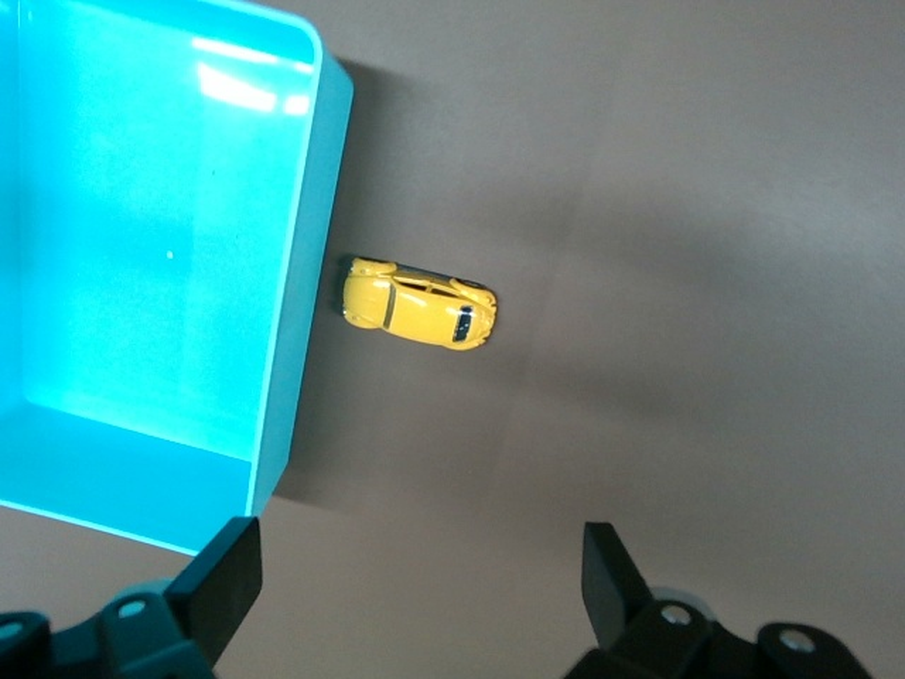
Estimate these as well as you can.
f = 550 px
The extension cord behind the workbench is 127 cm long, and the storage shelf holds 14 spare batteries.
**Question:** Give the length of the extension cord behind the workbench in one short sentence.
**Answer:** The extension cord is 127 cm long.

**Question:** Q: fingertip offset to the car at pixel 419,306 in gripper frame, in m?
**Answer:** left by 0.015 metres, up by 0.070 metres and forward by 0.206 metres

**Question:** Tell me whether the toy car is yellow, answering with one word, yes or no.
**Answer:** Yes

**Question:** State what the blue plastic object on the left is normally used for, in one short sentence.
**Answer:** It is normally used for holding or storing things.

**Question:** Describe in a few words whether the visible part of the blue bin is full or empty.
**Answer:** It looks empty.

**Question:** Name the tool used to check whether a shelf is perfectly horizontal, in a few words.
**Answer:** A spirit level

